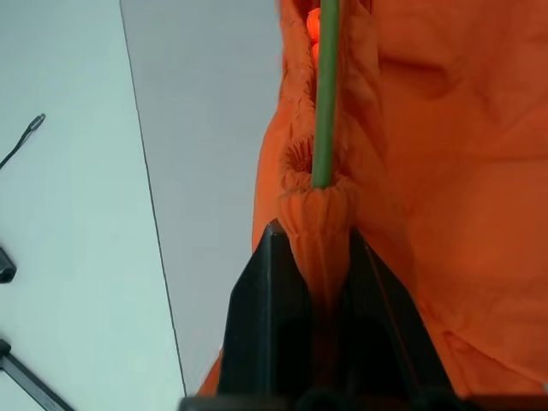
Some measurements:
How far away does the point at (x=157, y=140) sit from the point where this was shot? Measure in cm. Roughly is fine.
About 33 cm from the camera.

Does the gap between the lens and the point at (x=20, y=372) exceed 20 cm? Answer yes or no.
yes

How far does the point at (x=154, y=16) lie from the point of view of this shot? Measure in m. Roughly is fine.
Roughly 0.37 m from the viewpoint.

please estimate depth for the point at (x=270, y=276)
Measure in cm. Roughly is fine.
Maybe 6 cm.

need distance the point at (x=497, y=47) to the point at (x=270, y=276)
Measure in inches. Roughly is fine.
Around 8 in, point to point.

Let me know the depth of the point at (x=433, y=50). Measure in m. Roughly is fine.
Roughly 0.19 m from the viewpoint.

